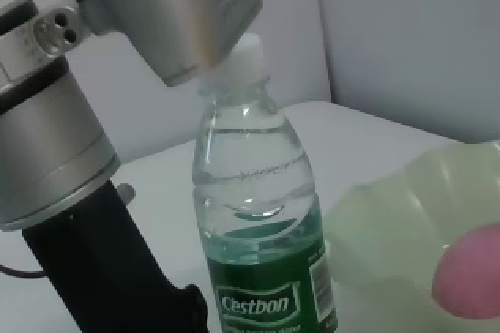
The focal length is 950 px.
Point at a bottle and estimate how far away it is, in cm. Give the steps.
Position in the image: (256, 196)
Edges: (201, 231), (318, 206)
Span in the image = sqrt((318 - 201)**2 + (231 - 206)**2) = 120 px
Real span ~ 5.7 cm
Distance from the camera = focal length * real span / span in the image = 950 * 5.7 / 120 = 45.1 cm
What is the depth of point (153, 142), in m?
0.916
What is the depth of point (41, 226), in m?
0.372
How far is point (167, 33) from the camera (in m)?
0.337
